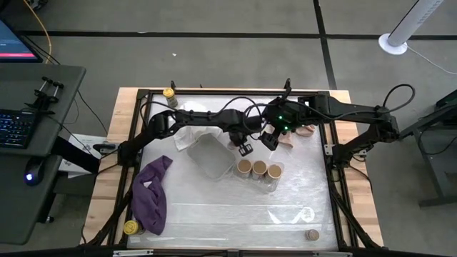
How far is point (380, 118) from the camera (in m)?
0.615
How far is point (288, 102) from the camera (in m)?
0.611
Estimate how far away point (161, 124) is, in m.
0.760
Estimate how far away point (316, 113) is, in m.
0.599
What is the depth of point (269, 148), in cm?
72.3
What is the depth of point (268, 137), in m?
0.711
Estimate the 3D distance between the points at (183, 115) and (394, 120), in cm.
64.8
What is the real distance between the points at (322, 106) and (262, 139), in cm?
20.4
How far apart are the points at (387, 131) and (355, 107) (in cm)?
12.7
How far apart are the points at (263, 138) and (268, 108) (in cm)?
9.6
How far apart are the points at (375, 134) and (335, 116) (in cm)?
21.9
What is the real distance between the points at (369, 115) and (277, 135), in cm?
26.5
